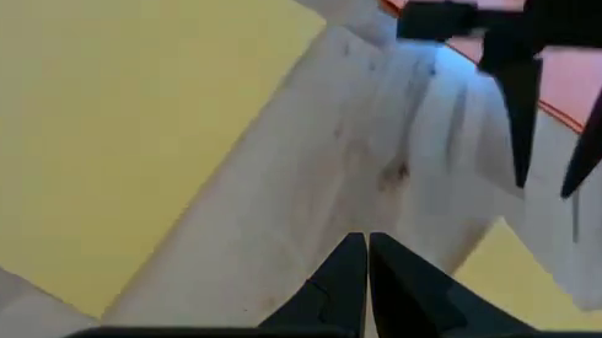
1. Please tell me the depth of the spot at pixel (581, 286) as seen from the camera. In inches, please.
Around 10.1 inches.
2. In this picture, how far from the camera is the spot at pixel (423, 116)? In inches, please.
Around 11.3 inches.
3. What's the depth of the spot at pixel (186, 202) in this frame? In inches, please.
Around 7.8 inches.
